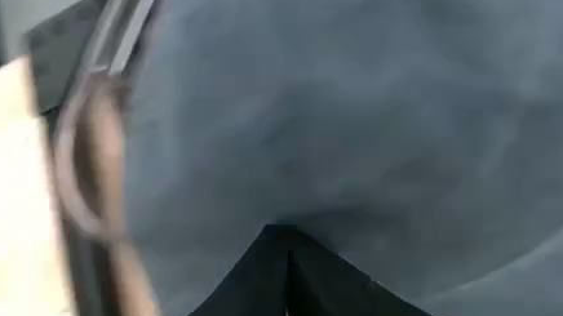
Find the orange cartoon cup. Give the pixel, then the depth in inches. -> The camera can't see the orange cartoon cup from here.
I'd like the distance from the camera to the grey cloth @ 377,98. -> Approx. 4 inches
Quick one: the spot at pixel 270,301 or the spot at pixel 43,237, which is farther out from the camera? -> The spot at pixel 43,237
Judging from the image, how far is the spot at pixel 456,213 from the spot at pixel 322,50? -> Approx. 2 inches
